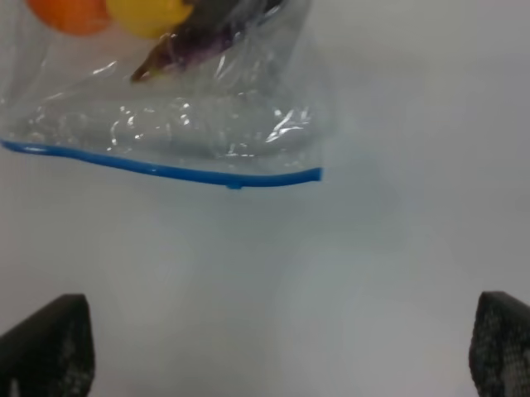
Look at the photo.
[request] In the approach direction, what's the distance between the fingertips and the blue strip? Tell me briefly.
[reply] Approximately 25.1 centimetres.
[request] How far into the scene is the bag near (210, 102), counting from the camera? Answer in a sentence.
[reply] I'd say 40.6 centimetres.
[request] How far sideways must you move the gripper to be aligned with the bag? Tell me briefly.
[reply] For the bag: 4.6 centimetres left.
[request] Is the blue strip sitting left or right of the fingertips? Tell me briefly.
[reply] left
